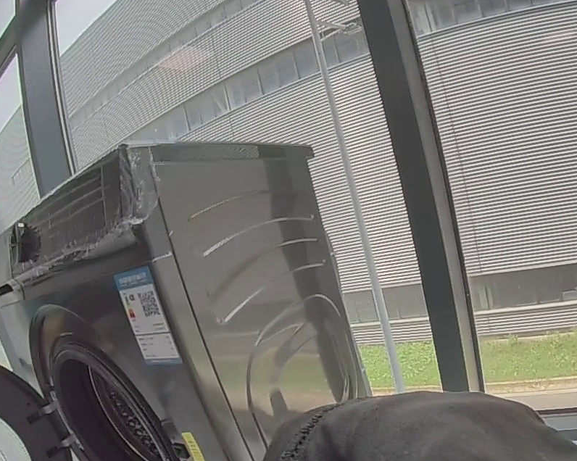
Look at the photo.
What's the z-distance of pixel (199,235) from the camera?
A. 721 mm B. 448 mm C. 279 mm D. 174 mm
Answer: B. 448 mm
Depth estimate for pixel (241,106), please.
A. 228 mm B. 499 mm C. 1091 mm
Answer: C. 1091 mm
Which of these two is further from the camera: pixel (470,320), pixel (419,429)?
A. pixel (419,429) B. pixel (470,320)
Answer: B. pixel (470,320)
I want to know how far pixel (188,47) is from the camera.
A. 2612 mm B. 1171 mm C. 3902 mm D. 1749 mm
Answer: B. 1171 mm
